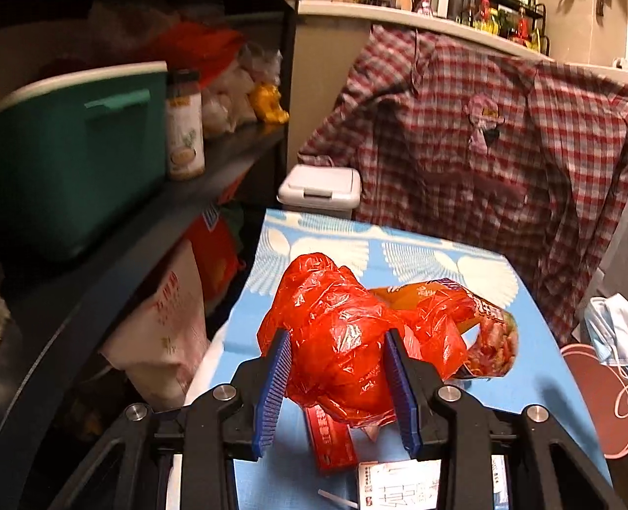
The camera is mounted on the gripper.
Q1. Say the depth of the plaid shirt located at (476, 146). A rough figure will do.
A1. ~26 in

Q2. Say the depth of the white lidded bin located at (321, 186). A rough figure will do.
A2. ~28 in

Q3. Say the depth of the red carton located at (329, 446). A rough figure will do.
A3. ~9 in

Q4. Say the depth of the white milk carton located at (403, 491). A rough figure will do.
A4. ~7 in

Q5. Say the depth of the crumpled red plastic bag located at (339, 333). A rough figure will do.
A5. ~4 in

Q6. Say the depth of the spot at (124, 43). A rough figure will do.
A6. ~11 in

